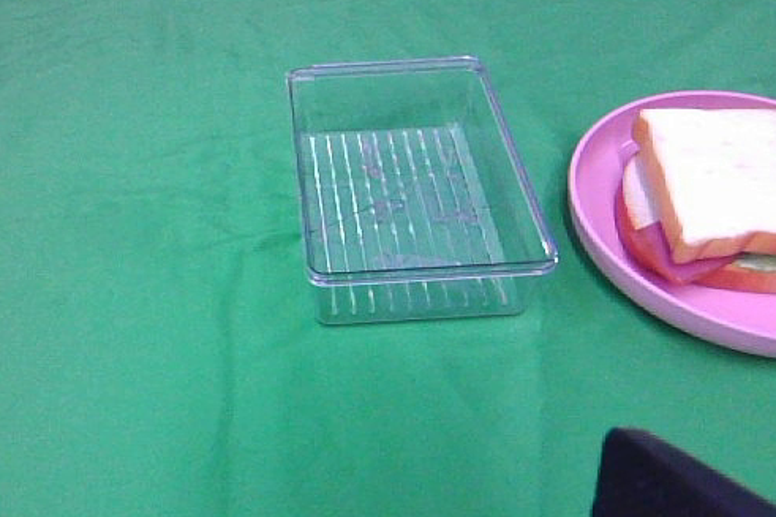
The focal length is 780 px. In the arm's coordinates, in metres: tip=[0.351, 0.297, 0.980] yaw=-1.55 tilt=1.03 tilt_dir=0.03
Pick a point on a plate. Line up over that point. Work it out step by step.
Plate: at (754, 324)
Going straight down, the gripper lands: below the image
Offset right in the image ≈ 0.261 m
Offset up in the image ≈ 0.202 m
Image right, in the arm's axes = (cos(yaw), sin(yaw)) = (cos(-1.55), sin(-1.55)) = (0.021, -1.000)
Image up, in the arm's axes = (-sin(yaw), cos(yaw)) = (1.000, 0.021)
Move = offset right × image right + offset up × image up = 0.261 × (0.021, -1.000) + 0.202 × (1.000, 0.021) = (0.207, -0.257) m
Target = tip + move = (0.351, 0.297) + (0.207, -0.257) = (0.558, 0.040) m
Distance to move = √(0.207² + (-0.257)²) = 0.330 m
Lined up before the move (within 0.02 m)? 0.330 ≥ 0.02, so no
